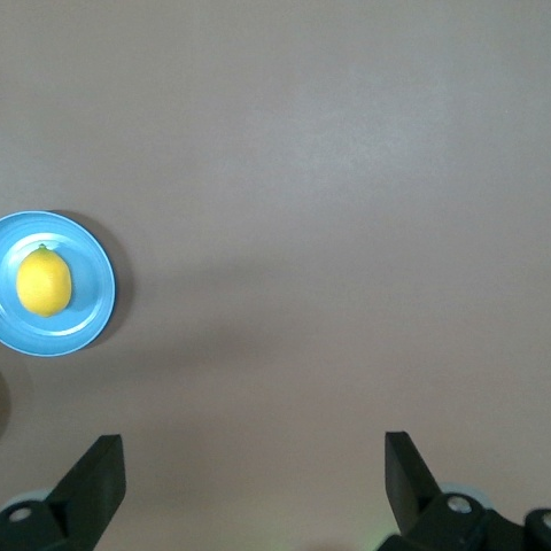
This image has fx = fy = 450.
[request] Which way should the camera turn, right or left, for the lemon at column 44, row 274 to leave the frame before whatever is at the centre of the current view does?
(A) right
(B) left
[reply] A
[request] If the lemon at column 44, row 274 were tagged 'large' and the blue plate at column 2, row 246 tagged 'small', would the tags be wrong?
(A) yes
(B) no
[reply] A
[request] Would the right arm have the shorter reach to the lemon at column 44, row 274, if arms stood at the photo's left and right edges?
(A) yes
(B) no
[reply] B
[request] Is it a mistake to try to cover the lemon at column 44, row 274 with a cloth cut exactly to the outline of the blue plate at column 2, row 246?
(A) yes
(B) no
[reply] B
